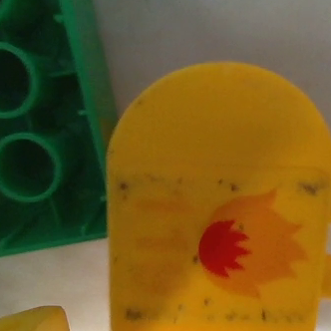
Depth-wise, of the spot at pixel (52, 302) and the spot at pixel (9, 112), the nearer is the spot at pixel (9, 112).
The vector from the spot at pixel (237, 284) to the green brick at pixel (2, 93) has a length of 5.6 cm.
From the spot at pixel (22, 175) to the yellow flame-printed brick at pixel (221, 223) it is 4.4 cm.
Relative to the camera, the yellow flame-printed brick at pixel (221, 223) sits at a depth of 6.5 cm.
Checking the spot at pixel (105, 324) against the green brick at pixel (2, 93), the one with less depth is the green brick at pixel (2, 93).
